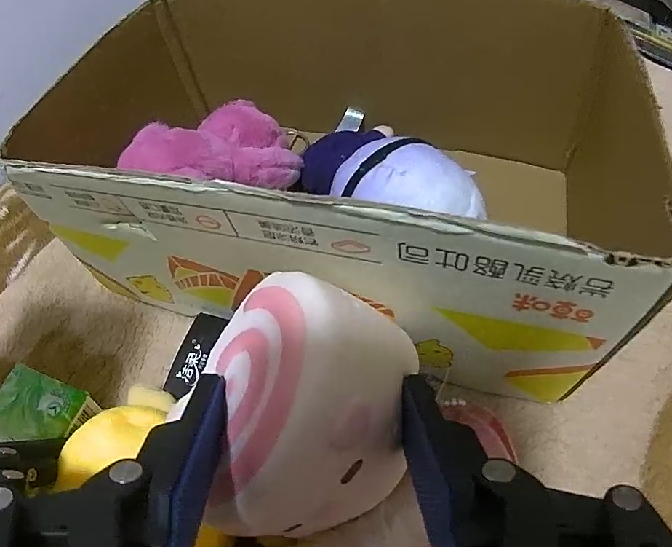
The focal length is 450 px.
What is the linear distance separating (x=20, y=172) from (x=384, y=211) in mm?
135

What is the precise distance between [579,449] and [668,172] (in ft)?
0.38

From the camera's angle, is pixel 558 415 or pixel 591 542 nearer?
pixel 591 542

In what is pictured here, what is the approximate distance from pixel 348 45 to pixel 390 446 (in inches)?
7.60

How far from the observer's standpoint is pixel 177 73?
24.6 centimetres

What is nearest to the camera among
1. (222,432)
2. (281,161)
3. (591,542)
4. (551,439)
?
(591,542)

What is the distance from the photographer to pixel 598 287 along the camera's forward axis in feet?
0.32

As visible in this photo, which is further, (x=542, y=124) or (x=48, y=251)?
(x=48, y=251)

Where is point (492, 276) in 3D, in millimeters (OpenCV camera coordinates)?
(39, 1, 108)

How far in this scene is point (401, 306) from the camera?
0.444 feet

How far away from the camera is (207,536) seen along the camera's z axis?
0.420ft

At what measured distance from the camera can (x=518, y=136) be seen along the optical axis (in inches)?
8.90

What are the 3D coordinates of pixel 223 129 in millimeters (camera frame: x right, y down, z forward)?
(-54, -70, 206)

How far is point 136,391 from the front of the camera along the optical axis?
0.16 meters

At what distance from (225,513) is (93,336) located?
0.531 ft

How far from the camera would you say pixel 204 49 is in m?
0.24

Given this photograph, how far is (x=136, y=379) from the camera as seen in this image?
0.20m

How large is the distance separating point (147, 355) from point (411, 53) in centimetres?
20.2

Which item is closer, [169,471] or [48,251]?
[169,471]

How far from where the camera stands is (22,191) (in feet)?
0.49

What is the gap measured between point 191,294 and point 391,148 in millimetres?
108

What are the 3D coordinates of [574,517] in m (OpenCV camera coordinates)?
(0.043, 0.043, 0.063)

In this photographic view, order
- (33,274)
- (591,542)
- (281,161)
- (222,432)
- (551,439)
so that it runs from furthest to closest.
(33,274) > (281,161) > (551,439) > (222,432) > (591,542)
